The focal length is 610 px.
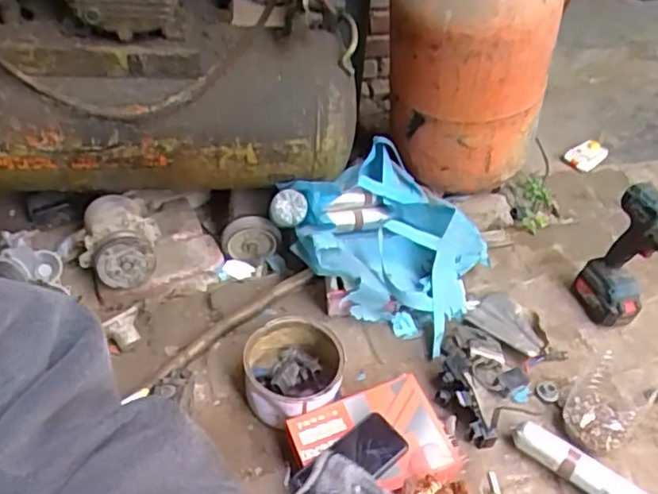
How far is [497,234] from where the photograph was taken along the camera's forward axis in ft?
4.261

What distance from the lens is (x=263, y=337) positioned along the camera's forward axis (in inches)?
39.17

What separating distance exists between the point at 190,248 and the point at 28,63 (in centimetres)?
45.7

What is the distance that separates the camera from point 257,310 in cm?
108.7

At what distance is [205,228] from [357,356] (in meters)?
0.412

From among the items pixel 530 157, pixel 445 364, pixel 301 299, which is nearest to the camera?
pixel 445 364

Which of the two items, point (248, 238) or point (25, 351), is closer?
point (25, 351)

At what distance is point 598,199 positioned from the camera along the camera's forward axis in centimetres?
140.5

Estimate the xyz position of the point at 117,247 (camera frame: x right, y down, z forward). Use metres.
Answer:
(-0.346, 0.001, 0.997)

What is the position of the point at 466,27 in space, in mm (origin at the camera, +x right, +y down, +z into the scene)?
(242, -387, 1080)

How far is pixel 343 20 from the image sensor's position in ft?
3.895

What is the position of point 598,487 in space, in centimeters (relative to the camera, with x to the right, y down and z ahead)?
(38.2, 34.0, 86.7)

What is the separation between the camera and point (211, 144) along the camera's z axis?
1.000 metres

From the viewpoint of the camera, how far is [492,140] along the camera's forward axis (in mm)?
1241

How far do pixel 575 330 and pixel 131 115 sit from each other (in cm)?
85.0

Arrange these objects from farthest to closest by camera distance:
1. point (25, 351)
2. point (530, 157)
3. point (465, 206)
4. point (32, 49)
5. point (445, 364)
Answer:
point (530, 157), point (465, 206), point (445, 364), point (32, 49), point (25, 351)

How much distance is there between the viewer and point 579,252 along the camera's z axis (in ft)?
4.221

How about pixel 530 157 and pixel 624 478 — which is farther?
pixel 530 157

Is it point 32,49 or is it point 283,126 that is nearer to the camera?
point 32,49

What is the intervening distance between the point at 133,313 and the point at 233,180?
29.4 centimetres

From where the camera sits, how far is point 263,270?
120.4 centimetres

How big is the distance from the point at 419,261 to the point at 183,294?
17.63 inches

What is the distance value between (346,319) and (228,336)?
21.1 centimetres
